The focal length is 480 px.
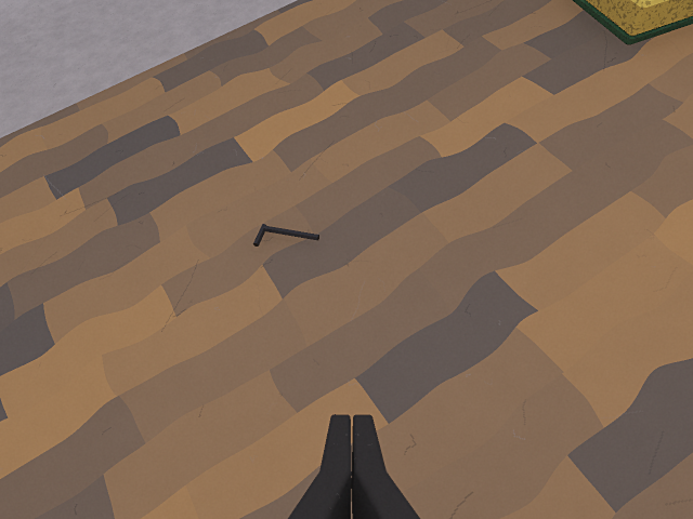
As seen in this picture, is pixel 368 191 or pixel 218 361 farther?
pixel 368 191

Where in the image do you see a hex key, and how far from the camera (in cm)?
(283, 231), 27.4 cm

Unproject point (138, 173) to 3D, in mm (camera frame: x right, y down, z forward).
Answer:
(-139, -57, 320)

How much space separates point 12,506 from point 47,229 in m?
0.162

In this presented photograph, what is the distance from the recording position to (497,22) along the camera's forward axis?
361mm

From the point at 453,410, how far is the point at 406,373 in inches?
1.03

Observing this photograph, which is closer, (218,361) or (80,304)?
(218,361)

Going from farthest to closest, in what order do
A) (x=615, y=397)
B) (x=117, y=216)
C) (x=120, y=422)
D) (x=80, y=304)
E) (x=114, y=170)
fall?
(x=114, y=170)
(x=117, y=216)
(x=80, y=304)
(x=120, y=422)
(x=615, y=397)

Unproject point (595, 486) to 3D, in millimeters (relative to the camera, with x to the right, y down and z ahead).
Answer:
(98, 89, 189)

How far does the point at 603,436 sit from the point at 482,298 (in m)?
0.077

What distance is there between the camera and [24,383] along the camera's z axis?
24.5 cm

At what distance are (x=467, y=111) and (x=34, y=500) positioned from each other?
31.4cm

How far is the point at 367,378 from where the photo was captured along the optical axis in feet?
0.736

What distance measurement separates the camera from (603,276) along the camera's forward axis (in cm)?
23.8

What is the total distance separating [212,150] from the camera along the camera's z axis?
323 mm

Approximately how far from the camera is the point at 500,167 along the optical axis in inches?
11.18

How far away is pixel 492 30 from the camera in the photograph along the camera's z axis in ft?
1.168

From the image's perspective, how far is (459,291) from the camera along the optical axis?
243 millimetres
